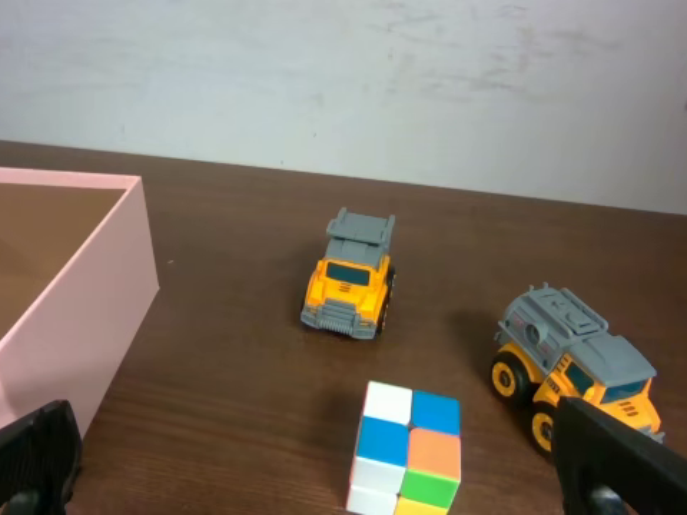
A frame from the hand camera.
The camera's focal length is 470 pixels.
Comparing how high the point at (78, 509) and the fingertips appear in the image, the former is lower.
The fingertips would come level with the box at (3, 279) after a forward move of 0.28 m.
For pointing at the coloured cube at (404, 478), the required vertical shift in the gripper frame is down.
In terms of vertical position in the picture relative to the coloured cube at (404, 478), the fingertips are further up.
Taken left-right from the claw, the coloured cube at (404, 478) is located 0.05 m right.
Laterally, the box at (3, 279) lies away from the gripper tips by 0.26 m left.
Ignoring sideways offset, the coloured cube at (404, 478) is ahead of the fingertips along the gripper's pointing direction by 0.08 m.
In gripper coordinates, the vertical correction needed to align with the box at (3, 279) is 0.11 m down.
